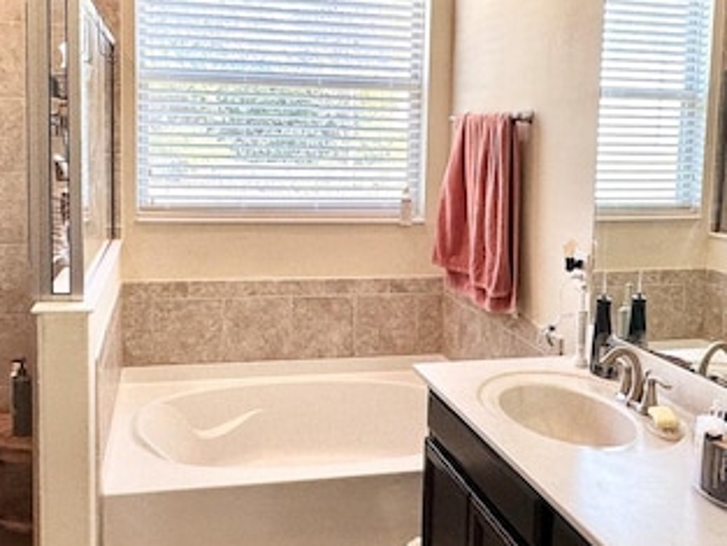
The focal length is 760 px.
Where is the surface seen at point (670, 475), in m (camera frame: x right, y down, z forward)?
(0.61, 0.39, 1.55)

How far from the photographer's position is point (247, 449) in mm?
3171

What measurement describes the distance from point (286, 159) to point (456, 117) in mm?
735

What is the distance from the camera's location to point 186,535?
7.89 feet

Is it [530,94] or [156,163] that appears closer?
[530,94]

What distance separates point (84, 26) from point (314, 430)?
1.90 meters

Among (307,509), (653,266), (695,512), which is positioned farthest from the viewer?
(307,509)

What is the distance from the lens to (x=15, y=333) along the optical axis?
228 cm

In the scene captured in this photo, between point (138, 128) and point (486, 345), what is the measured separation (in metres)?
1.63

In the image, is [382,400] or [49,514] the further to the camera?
[382,400]

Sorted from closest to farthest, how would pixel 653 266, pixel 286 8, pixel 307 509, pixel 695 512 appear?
pixel 695 512 < pixel 653 266 < pixel 307 509 < pixel 286 8

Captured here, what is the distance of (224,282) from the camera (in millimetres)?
3213

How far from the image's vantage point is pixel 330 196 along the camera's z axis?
3252 millimetres

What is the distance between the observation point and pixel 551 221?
2.47 meters

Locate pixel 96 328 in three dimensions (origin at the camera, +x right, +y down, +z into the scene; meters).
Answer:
(-0.77, 0.15, 2.20)

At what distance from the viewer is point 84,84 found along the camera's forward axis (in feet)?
6.90

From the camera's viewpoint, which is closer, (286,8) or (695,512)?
(695,512)

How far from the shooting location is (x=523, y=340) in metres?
2.69

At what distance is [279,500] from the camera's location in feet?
7.97

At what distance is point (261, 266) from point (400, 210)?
25.9 inches

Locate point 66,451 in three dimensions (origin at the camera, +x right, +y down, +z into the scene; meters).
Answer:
(-0.80, 0.47, 2.07)

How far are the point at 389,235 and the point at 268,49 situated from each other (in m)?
0.96

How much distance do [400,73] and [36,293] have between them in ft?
5.97
